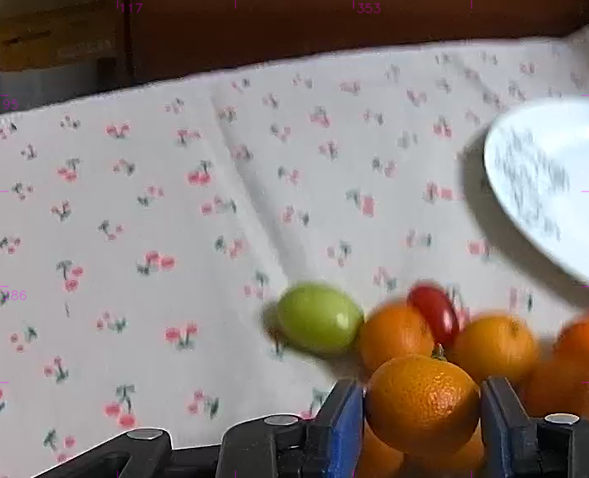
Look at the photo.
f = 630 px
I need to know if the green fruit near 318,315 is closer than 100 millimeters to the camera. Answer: no
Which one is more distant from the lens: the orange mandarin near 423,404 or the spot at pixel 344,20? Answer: the spot at pixel 344,20
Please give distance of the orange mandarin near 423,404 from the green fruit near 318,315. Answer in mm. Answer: 110 millimeters
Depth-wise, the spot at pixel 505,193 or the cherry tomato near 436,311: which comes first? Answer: the cherry tomato near 436,311
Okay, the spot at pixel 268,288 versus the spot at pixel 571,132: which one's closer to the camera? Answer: the spot at pixel 268,288
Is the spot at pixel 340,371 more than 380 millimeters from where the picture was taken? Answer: no
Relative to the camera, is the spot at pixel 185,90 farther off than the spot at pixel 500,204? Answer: yes
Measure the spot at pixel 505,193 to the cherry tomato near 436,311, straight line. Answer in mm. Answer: 96 millimeters
